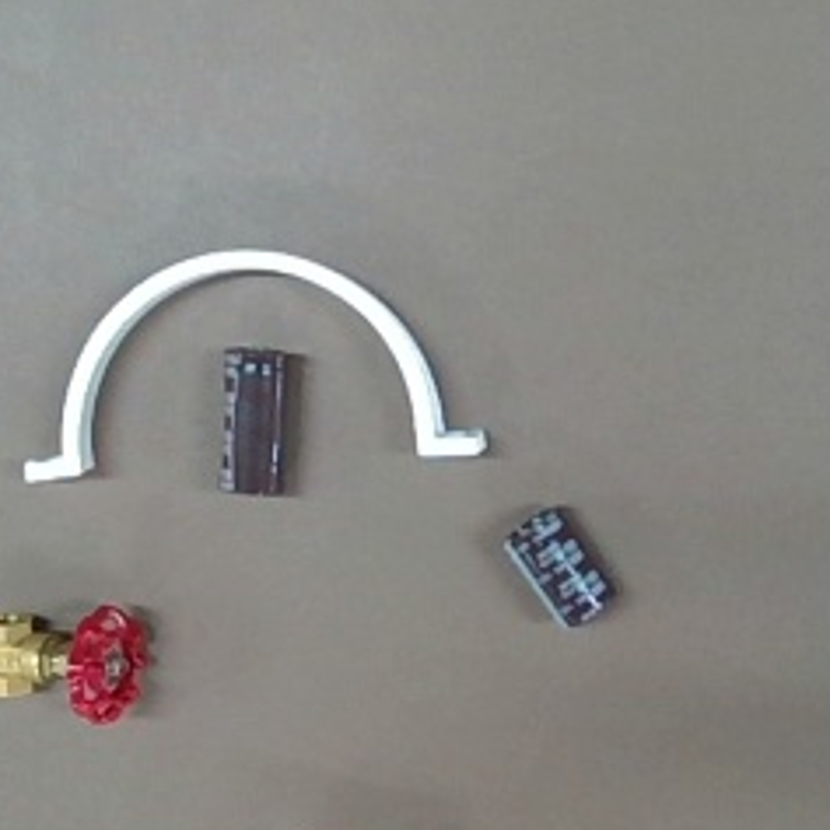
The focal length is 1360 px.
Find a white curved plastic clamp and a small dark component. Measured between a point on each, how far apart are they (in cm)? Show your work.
White curved plastic clamp: pixel (436, 443), depth ≈ 57.4 cm
Small dark component: pixel (551, 555), depth ≈ 57.6 cm
Gap in the image plane ≈ 6.8 cm
Depth gap = 57.6 - 57.4 = 0.2 cm
Straight-line distance = √(gap in the image plane² + depth gap²) = √(6.8² + 0.2²) = 6.8 cm
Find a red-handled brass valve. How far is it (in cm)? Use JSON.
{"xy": [99, 660], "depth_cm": 58.7}
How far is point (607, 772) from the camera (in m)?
0.620
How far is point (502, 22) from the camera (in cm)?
56.5
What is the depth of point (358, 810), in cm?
63.2
